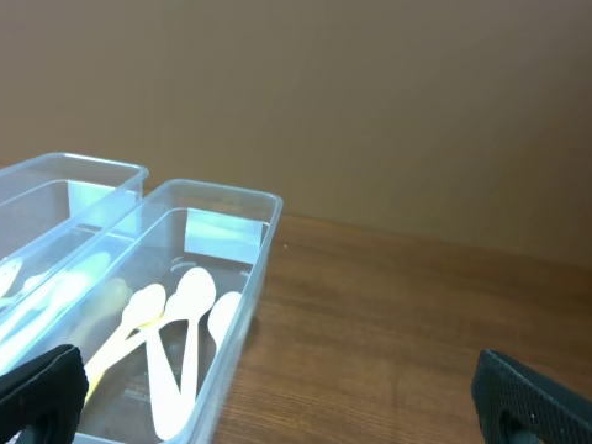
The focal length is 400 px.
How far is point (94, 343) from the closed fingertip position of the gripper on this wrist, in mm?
292

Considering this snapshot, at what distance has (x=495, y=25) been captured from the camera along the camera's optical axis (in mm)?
491

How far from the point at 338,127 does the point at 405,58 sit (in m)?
0.123

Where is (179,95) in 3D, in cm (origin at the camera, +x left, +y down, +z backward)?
(17.3, -18.7, -58.4)

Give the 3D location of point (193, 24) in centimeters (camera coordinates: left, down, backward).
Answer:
(14.0, -27.0, -53.5)

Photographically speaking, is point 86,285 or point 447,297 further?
point 447,297

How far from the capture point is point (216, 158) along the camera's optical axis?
0.620m

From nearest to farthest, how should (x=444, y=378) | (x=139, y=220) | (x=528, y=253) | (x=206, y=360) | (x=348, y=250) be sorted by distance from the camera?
(x=206, y=360) → (x=444, y=378) → (x=139, y=220) → (x=348, y=250) → (x=528, y=253)

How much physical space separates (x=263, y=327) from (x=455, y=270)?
295mm

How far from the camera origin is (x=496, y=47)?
50.1 centimetres

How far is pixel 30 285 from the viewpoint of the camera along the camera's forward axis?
392 millimetres

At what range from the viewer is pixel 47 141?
0.646 meters

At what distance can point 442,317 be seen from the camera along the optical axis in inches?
17.56

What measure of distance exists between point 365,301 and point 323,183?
22.1 cm

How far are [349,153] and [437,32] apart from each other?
7.40 inches

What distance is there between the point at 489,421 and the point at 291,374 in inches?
10.59

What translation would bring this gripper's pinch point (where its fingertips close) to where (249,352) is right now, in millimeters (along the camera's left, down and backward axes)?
(37, 82, -263)

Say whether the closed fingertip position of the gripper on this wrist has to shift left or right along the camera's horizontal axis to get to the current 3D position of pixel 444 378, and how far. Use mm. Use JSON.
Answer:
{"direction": "right", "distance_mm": 138}

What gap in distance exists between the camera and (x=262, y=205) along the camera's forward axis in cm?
43.6

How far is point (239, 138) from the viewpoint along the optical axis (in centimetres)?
60.1

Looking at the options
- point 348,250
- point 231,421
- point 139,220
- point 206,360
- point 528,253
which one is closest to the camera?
point 231,421

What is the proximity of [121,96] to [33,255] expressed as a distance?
30.7 cm

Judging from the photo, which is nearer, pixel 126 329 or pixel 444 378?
pixel 126 329

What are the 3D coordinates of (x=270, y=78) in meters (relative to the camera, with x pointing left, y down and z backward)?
(0.035, -0.200, -0.555)

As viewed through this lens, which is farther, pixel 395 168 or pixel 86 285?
pixel 395 168

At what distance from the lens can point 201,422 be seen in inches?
8.93

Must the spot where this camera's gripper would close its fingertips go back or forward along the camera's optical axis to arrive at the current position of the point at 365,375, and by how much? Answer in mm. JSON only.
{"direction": "forward", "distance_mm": 258}
